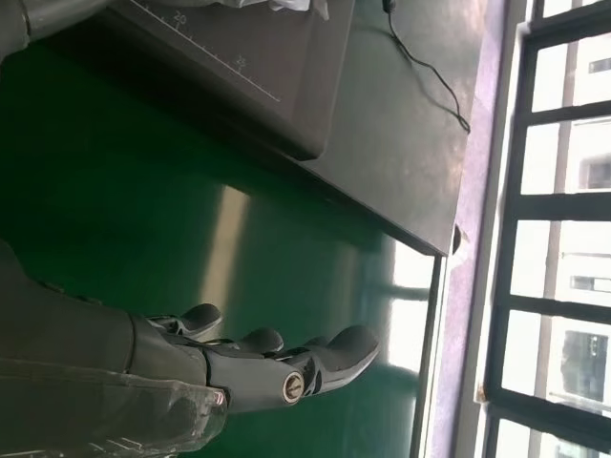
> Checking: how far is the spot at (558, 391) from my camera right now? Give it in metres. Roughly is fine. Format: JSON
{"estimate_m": 2.43}
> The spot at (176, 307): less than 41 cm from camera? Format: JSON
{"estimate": true}
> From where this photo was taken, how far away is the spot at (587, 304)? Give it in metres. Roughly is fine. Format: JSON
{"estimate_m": 2.44}
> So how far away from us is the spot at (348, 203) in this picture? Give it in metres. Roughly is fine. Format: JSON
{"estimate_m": 0.43}
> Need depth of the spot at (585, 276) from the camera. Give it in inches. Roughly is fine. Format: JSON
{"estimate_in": 99}
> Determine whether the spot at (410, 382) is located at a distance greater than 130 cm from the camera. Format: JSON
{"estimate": false}
